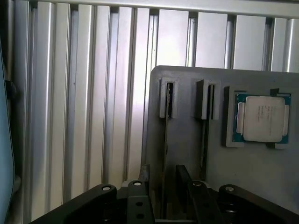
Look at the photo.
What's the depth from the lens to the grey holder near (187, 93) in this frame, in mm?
Depth: 180 millimeters.
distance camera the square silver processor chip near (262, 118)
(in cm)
About 16.9 centimeters from the camera.
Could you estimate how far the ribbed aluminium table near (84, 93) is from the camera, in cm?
It's roughly 18.8 centimeters from the lens.
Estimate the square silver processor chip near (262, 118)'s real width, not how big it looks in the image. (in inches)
roughly 1.6 inches
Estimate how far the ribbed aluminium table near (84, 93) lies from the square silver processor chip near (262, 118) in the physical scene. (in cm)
Looks like 17.4 centimeters.
